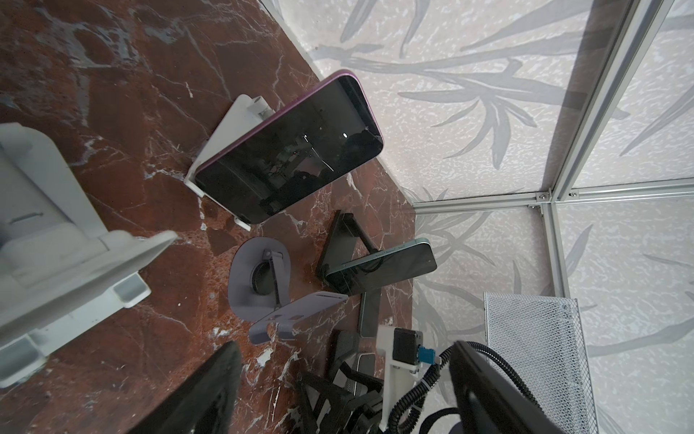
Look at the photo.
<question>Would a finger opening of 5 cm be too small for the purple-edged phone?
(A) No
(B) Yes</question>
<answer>B</answer>
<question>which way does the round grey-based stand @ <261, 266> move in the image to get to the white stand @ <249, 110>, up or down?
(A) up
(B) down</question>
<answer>A</answer>
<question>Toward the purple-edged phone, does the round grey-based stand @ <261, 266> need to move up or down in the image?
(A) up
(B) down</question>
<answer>A</answer>
